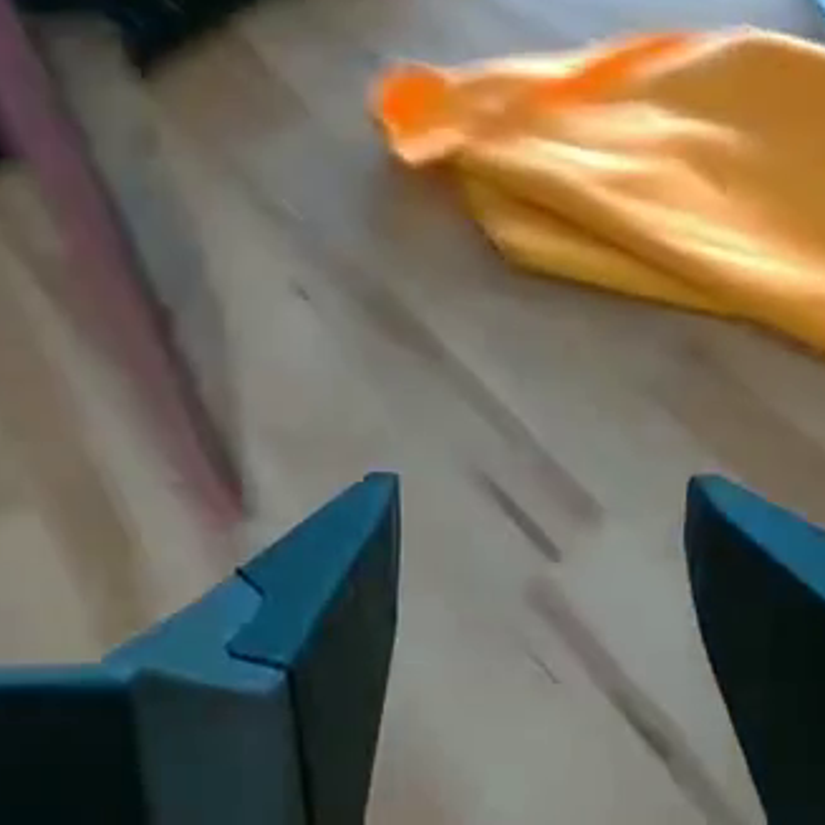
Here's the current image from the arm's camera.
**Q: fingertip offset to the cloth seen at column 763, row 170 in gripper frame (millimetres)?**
right 107, then up 14, then forward 259

